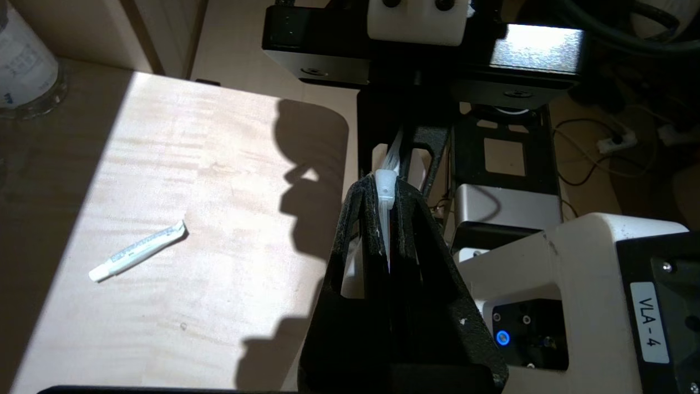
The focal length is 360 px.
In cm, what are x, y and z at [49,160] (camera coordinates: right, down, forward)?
(-24.6, -3.0, 29.4)

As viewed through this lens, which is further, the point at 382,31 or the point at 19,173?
the point at 19,173

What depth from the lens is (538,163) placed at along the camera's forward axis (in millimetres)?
499

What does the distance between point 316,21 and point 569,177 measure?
1.475 meters

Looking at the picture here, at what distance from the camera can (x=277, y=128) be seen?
1.130 feet

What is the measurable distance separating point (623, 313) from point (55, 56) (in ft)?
1.561

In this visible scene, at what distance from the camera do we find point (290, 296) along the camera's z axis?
29.3 centimetres

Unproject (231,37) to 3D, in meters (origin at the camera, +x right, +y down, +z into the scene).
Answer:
(-0.406, -0.546, 1.244)

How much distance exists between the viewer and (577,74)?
0.114m

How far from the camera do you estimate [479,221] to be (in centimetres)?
44.9

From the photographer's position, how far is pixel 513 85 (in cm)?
12.8

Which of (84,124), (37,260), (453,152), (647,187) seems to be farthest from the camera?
(647,187)

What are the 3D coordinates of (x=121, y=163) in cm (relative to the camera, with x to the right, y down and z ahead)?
(-19.3, -2.8, 30.5)

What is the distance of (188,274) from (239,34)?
1.183 m

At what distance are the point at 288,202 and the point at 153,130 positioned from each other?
0.135 m

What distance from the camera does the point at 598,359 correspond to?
0.209 metres

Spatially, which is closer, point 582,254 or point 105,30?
point 582,254

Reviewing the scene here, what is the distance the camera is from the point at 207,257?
29.1 centimetres

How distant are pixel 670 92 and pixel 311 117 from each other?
1.793 metres

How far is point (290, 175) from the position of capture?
330 millimetres

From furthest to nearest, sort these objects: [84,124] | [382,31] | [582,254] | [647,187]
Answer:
[647,187] > [84,124] > [582,254] > [382,31]

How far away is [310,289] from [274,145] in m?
0.136

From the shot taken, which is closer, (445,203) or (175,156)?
(175,156)
